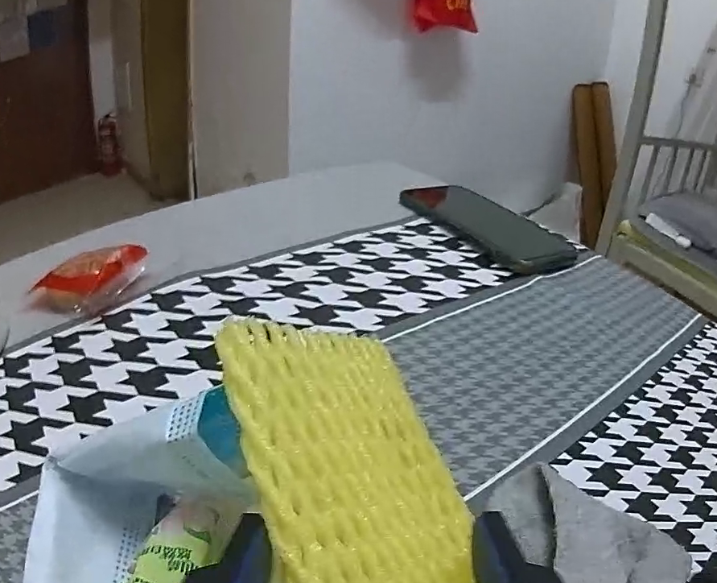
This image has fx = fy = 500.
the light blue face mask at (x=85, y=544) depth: 5 in
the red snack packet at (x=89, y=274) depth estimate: 11 in
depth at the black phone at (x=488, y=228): 16 in
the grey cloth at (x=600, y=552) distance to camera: 6 in
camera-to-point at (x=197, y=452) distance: 5 in
